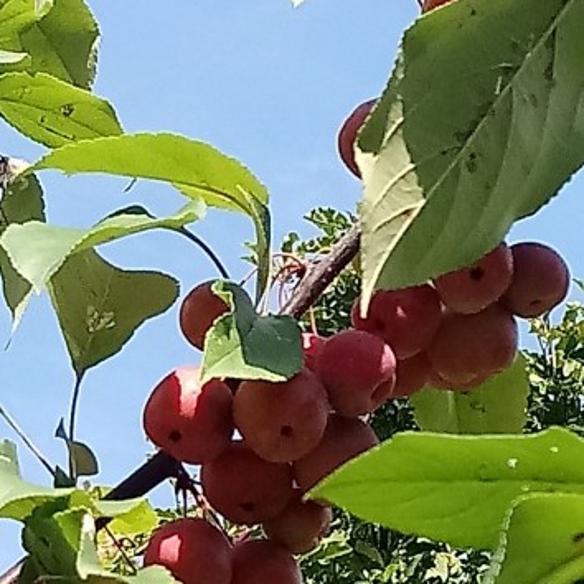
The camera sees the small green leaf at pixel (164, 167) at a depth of 27 in.
